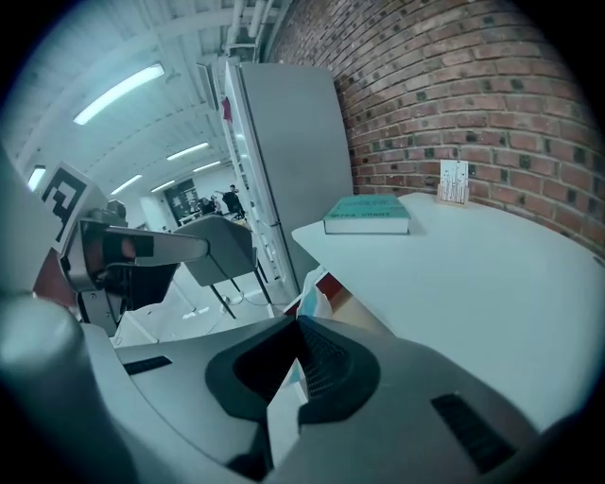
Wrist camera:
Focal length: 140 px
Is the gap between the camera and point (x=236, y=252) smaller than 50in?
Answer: Yes
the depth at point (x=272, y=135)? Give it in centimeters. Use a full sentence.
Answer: The z-distance from the camera to point (x=272, y=135) is 54cm.
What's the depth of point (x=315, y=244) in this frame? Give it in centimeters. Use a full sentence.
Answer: The camera sees point (x=315, y=244) at a depth of 29cm.
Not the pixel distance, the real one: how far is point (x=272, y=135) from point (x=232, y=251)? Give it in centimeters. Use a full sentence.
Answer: Measured in 3D, the distance from point (x=272, y=135) to point (x=232, y=251) is 60cm.
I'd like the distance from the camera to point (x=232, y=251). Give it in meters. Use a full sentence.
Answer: The estimated depth of point (x=232, y=251) from the camera is 0.72m.
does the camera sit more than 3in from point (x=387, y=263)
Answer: Yes
